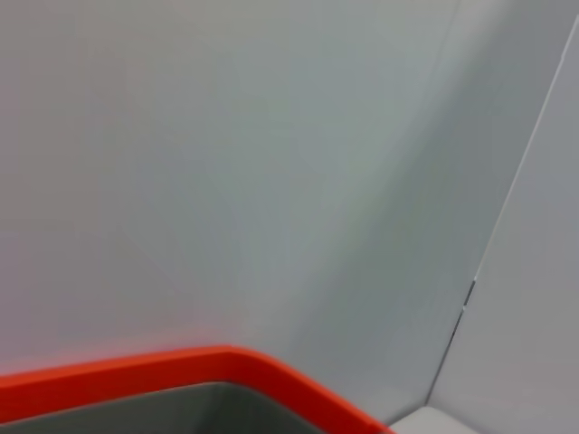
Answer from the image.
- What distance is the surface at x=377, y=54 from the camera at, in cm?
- around 43.7 cm
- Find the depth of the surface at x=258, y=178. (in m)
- around 0.380 m
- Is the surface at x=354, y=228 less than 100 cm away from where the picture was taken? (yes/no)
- yes
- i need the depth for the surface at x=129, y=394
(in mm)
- around 338 mm
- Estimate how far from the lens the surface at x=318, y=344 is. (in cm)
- around 52.9 cm
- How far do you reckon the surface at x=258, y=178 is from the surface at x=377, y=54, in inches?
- around 5.8 in
